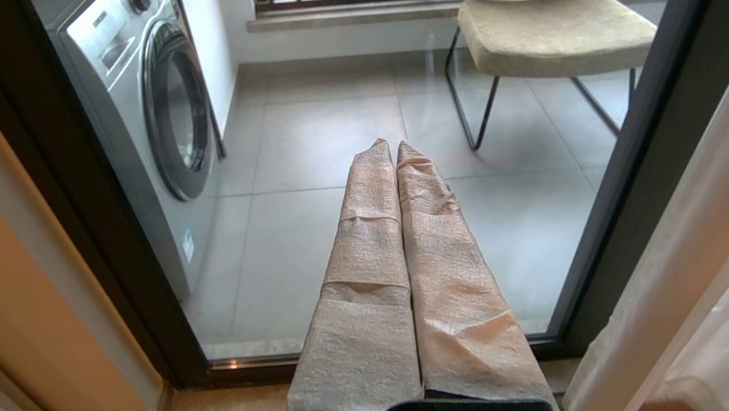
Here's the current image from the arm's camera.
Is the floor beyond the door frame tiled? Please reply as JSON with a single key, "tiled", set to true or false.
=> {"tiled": true}
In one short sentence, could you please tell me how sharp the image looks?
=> The image is a little soft, but the main objects are clear enough to make out.
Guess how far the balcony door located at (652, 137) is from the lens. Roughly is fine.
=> It's roughly 0.69 m from the lens.
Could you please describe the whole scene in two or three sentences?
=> The view looks down through a dark-framed doorway into a small room or balcony with large grey floor tiles. A front-loading washing machine stands on the left, and a chair with a beige seat and thin dark metal legs is at the upper right. Two long gripper fingers wrapped in a wrinkled, tan material reach in from the bottom, and pale fabric hangs along the right edge.
